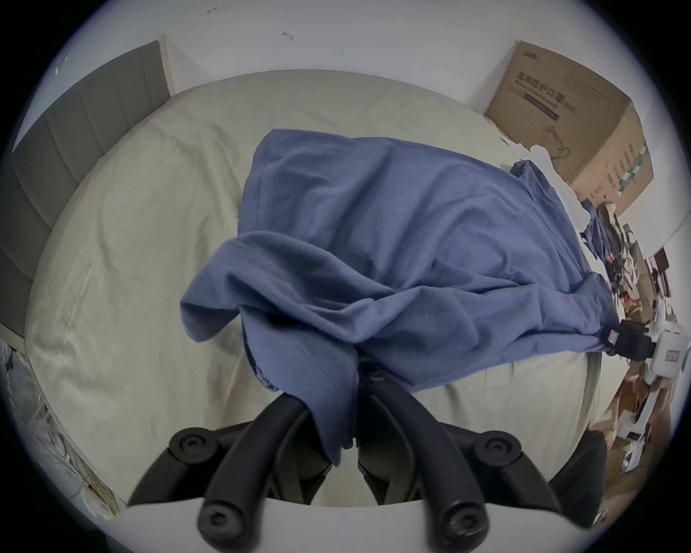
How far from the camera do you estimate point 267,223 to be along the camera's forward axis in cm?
15.2

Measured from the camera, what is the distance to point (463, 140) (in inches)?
12.37

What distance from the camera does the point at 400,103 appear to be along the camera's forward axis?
36.2 centimetres

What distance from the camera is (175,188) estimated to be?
170mm

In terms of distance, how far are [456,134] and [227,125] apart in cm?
44.3

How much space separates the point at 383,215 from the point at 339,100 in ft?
1.120

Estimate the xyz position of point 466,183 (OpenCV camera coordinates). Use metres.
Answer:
(0.155, -0.120, 0.214)

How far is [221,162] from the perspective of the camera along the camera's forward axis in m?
0.192

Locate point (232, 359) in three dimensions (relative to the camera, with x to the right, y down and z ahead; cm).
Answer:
(-7.5, 5.5, 11.5)

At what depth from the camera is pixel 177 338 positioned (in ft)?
0.369

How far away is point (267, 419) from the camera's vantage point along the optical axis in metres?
0.057

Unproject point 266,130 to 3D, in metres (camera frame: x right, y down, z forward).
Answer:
(-0.115, -0.210, 0.230)

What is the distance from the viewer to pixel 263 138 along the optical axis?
0.213 meters

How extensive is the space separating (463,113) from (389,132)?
50.1 cm

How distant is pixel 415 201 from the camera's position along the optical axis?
0.185 m

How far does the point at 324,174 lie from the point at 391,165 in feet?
0.260

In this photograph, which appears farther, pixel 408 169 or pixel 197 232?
pixel 408 169

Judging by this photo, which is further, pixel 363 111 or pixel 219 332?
pixel 363 111

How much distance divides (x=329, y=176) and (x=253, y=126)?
0.192 meters

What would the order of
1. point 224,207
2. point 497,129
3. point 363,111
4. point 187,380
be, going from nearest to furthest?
1. point 187,380
2. point 224,207
3. point 363,111
4. point 497,129

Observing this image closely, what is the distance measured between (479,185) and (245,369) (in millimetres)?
320

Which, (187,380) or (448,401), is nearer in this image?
(187,380)

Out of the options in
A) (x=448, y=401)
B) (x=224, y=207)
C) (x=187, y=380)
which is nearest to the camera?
(x=187, y=380)
